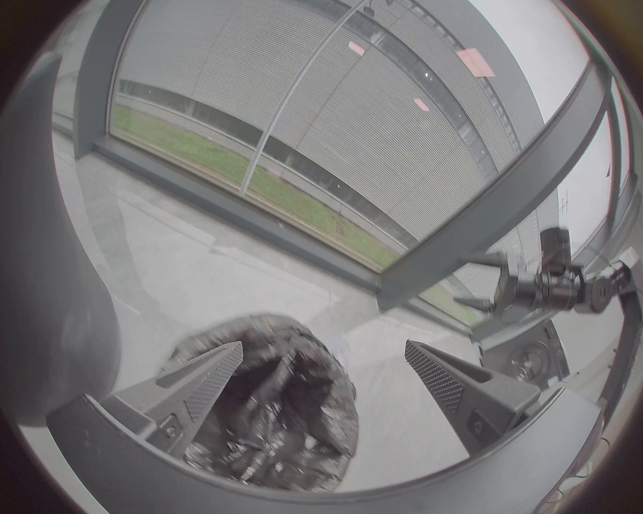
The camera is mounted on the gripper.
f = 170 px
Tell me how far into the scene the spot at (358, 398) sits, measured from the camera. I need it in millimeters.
Approx. 422 mm
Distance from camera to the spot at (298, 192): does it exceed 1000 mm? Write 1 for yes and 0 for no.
0
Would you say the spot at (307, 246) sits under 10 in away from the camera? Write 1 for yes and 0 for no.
0
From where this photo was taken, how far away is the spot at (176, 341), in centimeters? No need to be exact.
Approx. 27 cm
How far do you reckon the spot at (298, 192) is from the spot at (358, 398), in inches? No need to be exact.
Approx. 27 in
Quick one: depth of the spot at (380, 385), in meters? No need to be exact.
Approx. 0.48 m
